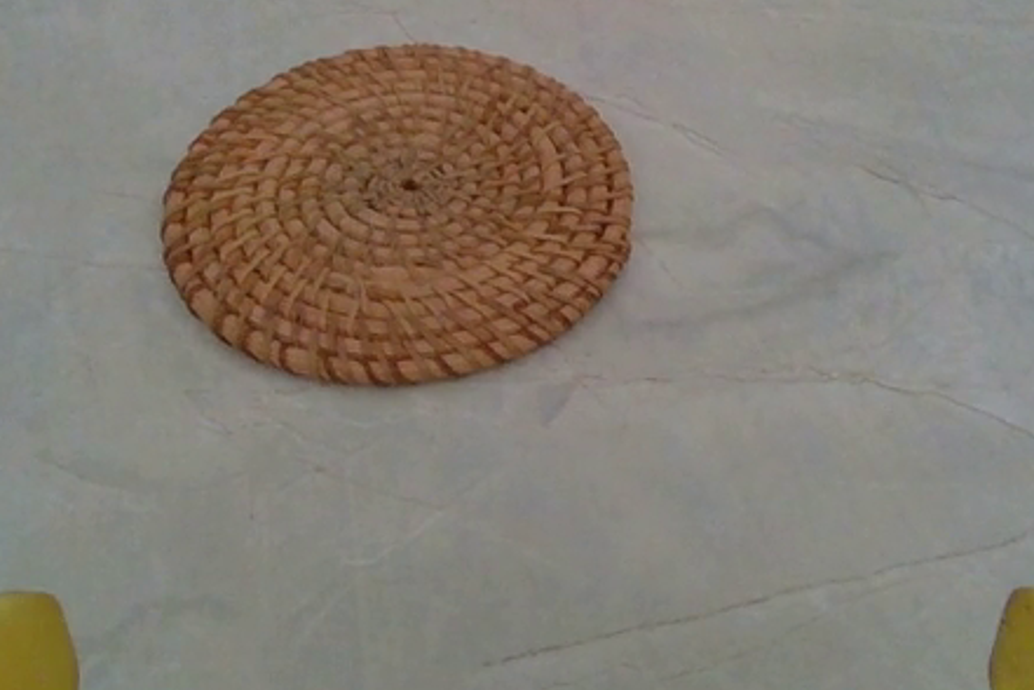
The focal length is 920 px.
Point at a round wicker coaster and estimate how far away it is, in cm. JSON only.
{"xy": [399, 212], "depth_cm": 20.8}
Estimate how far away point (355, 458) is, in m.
0.172
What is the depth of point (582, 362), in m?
0.186
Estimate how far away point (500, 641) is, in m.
0.151
